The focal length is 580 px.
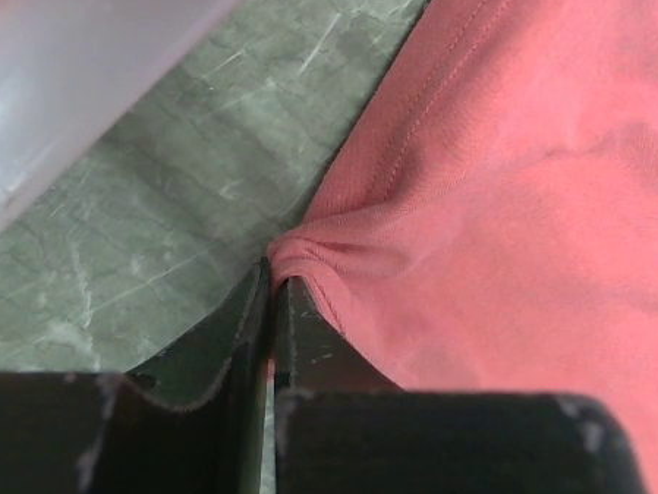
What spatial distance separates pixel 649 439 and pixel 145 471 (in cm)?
29.3

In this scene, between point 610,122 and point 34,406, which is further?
point 610,122

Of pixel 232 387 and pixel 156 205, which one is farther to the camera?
pixel 156 205

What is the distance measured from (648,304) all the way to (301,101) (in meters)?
0.172

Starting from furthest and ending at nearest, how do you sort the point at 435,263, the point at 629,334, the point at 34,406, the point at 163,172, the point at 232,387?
the point at 629,334, the point at 435,263, the point at 163,172, the point at 232,387, the point at 34,406

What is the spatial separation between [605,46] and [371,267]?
10.8 centimetres

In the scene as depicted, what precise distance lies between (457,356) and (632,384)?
0.095 meters

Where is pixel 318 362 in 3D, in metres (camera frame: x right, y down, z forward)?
(-0.002, 0.017, 0.086)

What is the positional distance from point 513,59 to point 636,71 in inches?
2.30

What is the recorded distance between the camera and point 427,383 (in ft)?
0.702

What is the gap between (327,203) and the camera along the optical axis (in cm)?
17.5

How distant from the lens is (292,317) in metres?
0.106

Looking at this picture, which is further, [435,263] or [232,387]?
[435,263]

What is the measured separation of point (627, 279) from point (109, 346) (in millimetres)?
195

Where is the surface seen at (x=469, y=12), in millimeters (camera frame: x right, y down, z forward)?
(42, -70, 169)

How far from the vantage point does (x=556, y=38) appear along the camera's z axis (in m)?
0.179

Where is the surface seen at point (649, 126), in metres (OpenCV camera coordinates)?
(0.115, -0.043, 0.208)

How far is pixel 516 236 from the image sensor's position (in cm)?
20.9

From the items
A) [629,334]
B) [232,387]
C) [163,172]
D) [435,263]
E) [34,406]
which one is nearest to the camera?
[34,406]

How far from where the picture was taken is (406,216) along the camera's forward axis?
6.99 inches

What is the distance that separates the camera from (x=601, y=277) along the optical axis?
228 millimetres

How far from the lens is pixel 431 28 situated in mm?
168

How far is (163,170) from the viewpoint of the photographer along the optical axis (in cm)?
15.8
